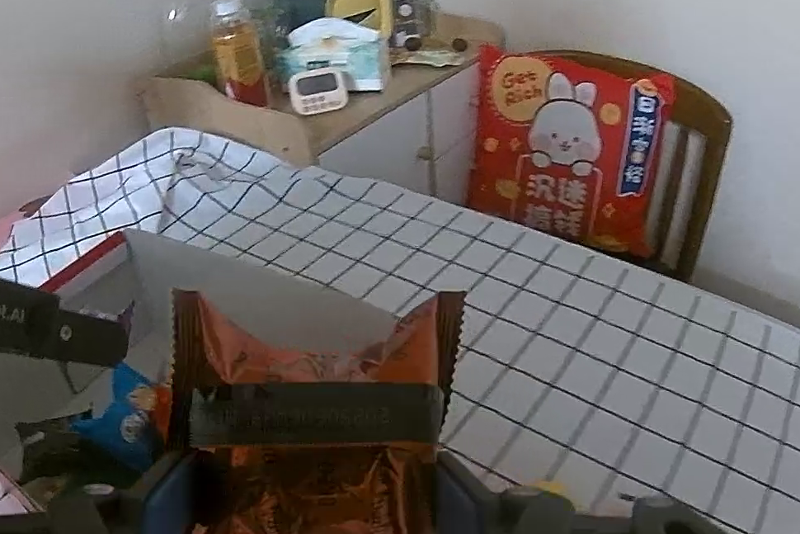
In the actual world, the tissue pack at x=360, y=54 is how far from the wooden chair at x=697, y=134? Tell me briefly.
I get 58.0cm.
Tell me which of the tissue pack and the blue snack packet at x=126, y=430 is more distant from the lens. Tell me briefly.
I think the tissue pack.
